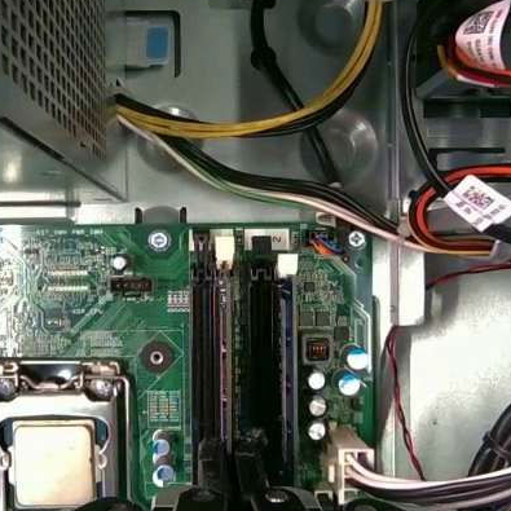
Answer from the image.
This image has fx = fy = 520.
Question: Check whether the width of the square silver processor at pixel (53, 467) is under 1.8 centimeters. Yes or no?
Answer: No.

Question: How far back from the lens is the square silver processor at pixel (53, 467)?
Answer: The depth is 0.185 meters.

